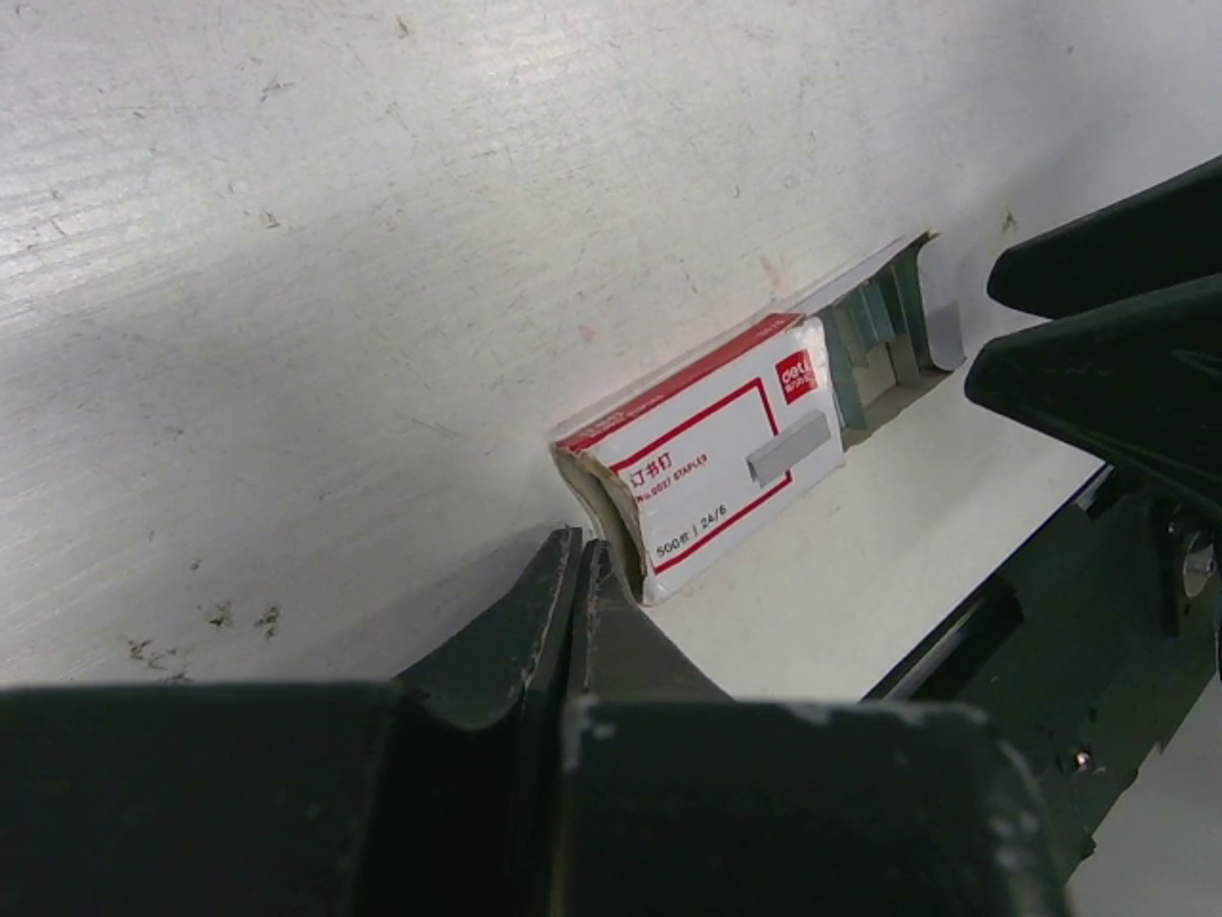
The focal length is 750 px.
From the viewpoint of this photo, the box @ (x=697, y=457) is 0.16 m away.
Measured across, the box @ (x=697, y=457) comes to 0.04 m.
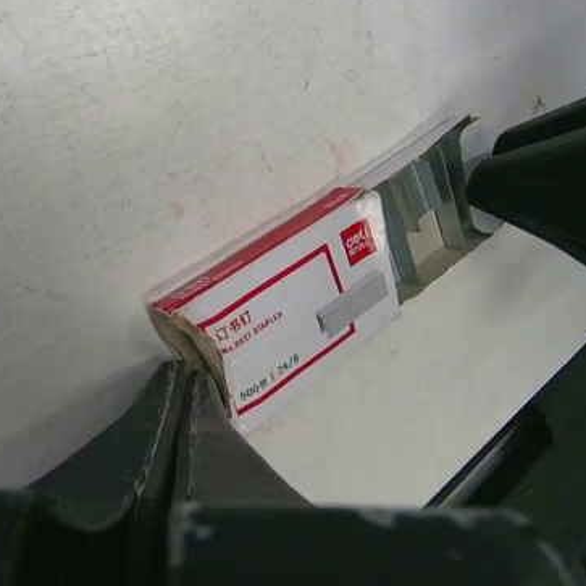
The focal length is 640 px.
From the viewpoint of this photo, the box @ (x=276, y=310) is 0.15 m away.
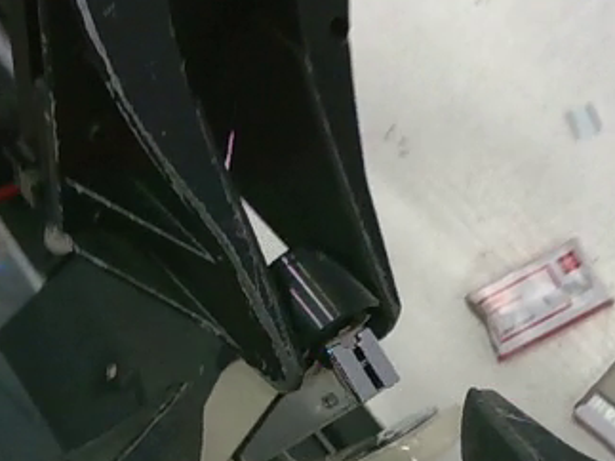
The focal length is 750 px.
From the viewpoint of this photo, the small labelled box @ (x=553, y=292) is 0.40 m away.
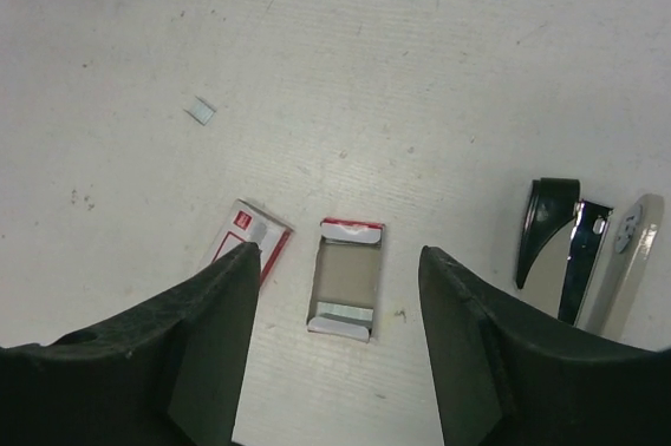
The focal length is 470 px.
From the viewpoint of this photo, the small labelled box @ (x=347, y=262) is 0.29 m away.
